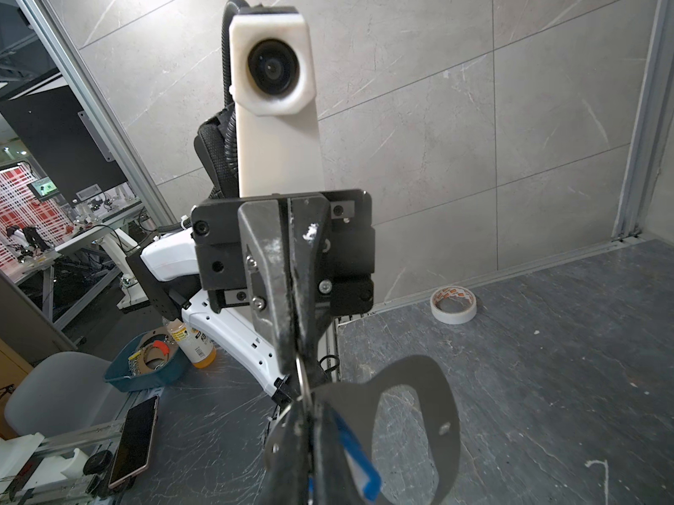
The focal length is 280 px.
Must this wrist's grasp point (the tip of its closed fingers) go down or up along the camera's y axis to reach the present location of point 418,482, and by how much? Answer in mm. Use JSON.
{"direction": "down", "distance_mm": 258}

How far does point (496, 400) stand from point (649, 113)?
24.11 inches

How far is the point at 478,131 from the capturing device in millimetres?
619

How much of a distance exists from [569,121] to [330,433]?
784 millimetres

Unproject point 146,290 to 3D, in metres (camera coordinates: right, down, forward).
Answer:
(-0.306, 0.057, 0.428)

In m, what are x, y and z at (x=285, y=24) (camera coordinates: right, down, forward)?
(-0.020, -0.081, 0.106)

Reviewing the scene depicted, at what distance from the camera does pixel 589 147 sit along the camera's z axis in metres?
0.65

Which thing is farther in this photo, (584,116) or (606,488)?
(584,116)

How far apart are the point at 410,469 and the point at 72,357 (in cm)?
110.5

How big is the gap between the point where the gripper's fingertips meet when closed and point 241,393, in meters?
0.61

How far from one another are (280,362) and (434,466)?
448mm

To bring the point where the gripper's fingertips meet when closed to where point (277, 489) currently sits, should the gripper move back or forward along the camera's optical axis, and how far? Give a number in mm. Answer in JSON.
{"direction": "back", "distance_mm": 34}

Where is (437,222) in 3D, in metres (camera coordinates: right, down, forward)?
(0.237, -0.068, 0.706)

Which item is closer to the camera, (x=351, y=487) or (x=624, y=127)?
(x=351, y=487)

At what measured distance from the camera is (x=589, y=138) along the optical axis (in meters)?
0.64

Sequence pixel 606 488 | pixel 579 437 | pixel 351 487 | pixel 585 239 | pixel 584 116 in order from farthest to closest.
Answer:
pixel 585 239 > pixel 584 116 > pixel 579 437 > pixel 606 488 > pixel 351 487

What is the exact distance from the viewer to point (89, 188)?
66.0 cm

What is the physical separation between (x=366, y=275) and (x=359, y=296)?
0.039 feet

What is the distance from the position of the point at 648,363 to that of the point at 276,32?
653mm

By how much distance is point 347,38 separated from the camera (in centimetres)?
52.2

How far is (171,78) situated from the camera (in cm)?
51.9

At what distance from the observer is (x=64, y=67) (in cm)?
47.3

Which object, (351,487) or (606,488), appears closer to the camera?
(351,487)

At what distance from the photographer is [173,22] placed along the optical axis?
18.98 inches

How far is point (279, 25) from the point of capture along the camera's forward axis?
0.11 meters

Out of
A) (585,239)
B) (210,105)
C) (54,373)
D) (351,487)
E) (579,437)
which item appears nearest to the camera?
(351,487)

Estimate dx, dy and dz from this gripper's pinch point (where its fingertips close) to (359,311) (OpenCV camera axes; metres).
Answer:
(0.022, -0.017, 0.077)
